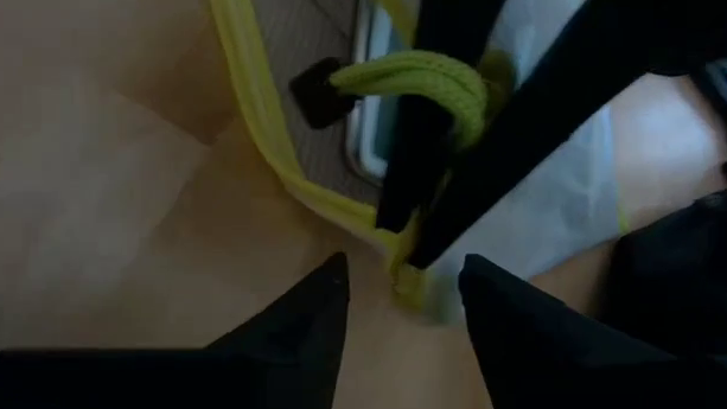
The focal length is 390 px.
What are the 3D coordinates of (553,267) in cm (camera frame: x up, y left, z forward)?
(-3.3, -10.0, 20.2)

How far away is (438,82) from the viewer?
67mm

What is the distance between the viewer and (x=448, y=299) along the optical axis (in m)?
0.151

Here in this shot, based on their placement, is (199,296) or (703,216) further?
(703,216)

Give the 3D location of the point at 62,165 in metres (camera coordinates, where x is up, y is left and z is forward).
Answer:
(0.010, 0.075, 0.095)

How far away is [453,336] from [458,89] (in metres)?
0.111

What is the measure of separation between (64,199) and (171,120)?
1.39 inches

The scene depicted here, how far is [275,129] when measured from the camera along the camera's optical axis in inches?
5.04

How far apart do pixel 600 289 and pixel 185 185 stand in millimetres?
228

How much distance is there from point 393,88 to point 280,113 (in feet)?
0.224

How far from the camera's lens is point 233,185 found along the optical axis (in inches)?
4.67

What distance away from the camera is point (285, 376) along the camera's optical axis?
5.1 cm

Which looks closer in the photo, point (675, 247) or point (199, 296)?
point (199, 296)

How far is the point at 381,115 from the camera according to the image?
0.150 m

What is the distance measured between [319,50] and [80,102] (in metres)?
0.082

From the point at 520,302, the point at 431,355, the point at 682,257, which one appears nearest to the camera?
the point at 520,302

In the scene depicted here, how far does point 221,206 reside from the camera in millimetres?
114

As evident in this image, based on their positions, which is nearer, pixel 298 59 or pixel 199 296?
pixel 199 296

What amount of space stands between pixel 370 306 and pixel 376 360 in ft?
0.058

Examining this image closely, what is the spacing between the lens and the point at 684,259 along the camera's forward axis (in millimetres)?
198

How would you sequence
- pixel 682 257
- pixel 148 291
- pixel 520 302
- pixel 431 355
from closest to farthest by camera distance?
1. pixel 520 302
2. pixel 148 291
3. pixel 431 355
4. pixel 682 257

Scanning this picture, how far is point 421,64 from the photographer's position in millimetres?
68

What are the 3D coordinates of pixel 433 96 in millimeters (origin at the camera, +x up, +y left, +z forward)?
(19, -12, 68)
